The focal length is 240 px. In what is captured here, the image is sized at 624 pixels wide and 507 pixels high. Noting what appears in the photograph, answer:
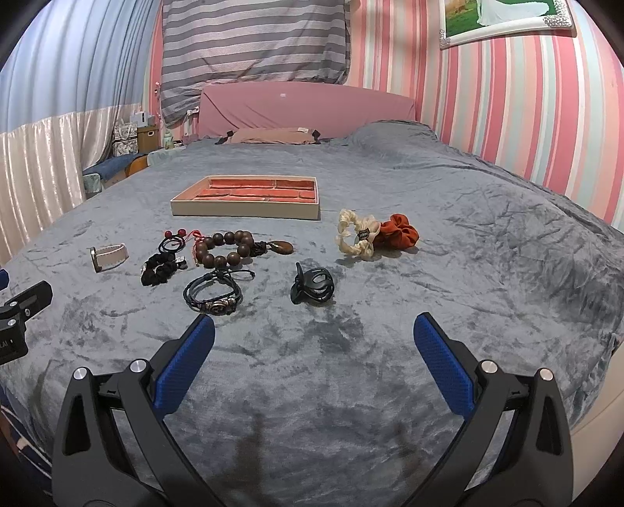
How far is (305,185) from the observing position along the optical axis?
2.275 ft

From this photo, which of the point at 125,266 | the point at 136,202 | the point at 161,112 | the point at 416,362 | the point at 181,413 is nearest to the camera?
the point at 181,413

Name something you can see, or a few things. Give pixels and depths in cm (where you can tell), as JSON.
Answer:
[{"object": "wooden bead bracelet", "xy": [230, 247]}, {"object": "white-strap watch", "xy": [109, 257], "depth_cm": 29.2}, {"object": "black cord bracelet", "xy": [214, 298]}]

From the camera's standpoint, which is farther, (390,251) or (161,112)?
(161,112)

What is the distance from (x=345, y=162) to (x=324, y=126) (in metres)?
1.017

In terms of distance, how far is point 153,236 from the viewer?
1.282ft

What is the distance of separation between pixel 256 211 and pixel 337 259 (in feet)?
0.688

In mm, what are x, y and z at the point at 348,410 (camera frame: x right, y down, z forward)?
(31, 137, 168)

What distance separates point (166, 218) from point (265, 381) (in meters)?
0.439

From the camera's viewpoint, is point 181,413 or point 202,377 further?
point 202,377

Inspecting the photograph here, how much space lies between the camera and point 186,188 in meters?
0.670

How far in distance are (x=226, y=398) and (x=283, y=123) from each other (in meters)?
2.114

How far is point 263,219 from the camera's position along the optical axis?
480mm

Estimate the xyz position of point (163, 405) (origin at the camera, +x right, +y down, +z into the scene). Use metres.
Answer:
(-0.047, 0.050, 0.054)

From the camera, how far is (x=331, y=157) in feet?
3.973

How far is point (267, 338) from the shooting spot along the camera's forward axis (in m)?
0.233

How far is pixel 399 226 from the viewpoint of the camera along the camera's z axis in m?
0.392

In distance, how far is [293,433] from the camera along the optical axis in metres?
0.147
